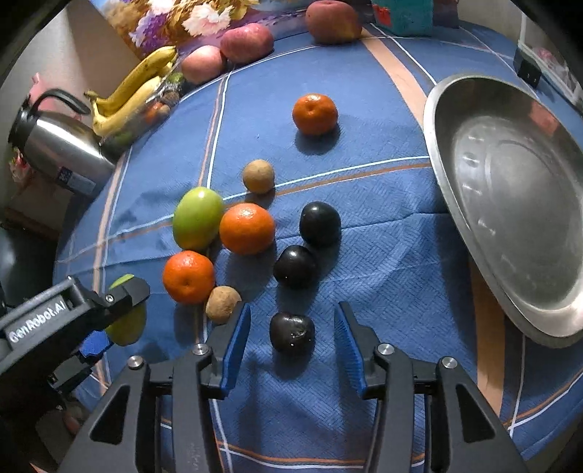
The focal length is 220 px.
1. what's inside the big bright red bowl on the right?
the bowl is silver metal, not red, and it looks empty.
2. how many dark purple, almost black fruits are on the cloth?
there are three of them.
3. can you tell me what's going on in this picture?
a gripper is over a table with a blue striped cloth, with assorted fruit scattered around and a large bowl off to the side.
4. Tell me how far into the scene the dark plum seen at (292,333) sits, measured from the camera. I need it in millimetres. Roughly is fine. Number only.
120
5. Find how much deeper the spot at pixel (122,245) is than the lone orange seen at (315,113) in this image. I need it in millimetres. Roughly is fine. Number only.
80
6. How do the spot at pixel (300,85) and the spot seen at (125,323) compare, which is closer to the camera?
spot seen at (125,323)
